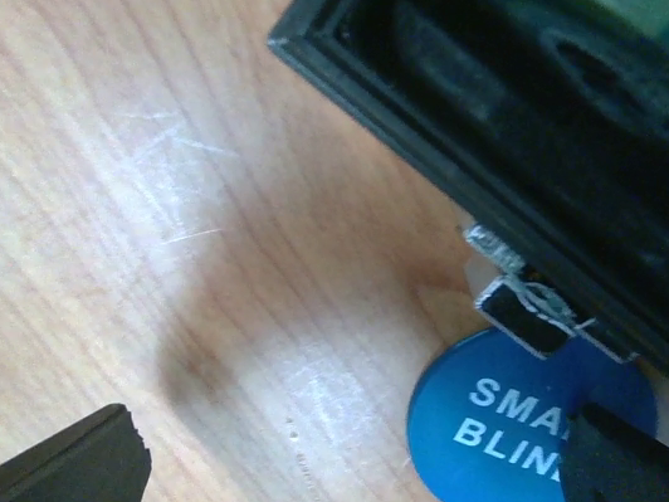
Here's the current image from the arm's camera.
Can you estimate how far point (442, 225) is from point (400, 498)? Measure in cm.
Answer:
Roughly 6.4 cm.
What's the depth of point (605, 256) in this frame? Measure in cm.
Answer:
5.5 cm or so.
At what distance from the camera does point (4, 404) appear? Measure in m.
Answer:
It's 0.114 m away.
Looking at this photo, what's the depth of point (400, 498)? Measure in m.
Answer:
It's 0.110 m away.
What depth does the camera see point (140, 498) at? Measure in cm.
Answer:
9.3 cm, roughly.
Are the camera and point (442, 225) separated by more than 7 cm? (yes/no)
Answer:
yes
